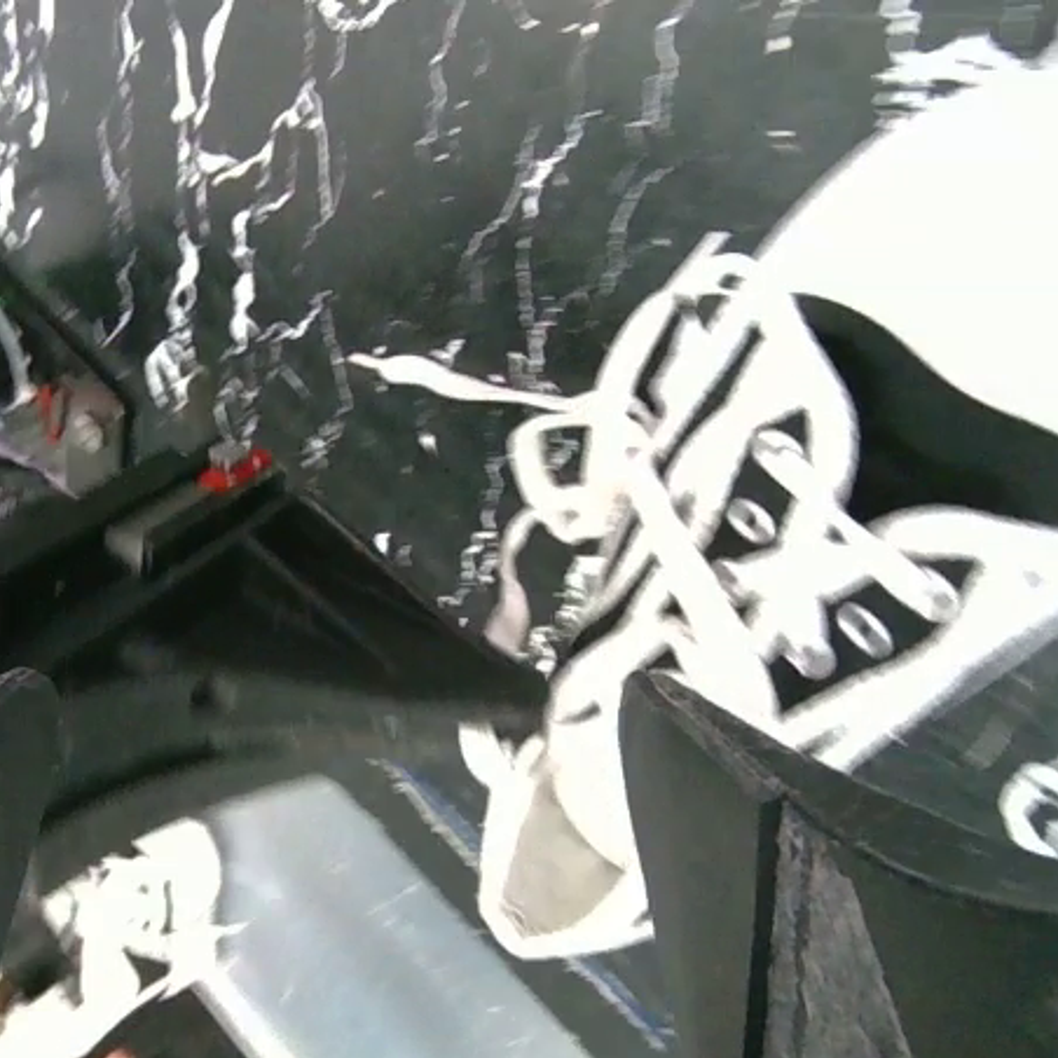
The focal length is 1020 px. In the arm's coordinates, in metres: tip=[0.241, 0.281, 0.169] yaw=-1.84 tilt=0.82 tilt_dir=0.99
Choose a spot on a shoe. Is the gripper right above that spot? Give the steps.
Shoe: at (911, 431)
Going straight down, the gripper lands at: (731, 425)
Error right in the image ≈ 0.034 m
Error up in the image ≈ 0.012 m
Image right, in the arm's axes = (cos(yaw), sin(yaw)) = (cos(-1.84), sin(-1.84)) = (-0.266, -0.964)
Image up, in the arm's axes = (-sin(yaw), cos(yaw)) = (0.964, -0.266)
Move = error right · image right + error up · image up = 0.034 · (-0.266, -0.964) + 0.012 · (0.964, -0.266) = (0.003, -0.036) m
New position = tip + move = (0.241, 0.281) + (0.003, -0.036) = (0.244, 0.245) m
Distance to move = √(0.003² + (-0.036)²) = 0.036 m
Lined up (within 0.02 m)? 0.036 ≥ 0.02, so no
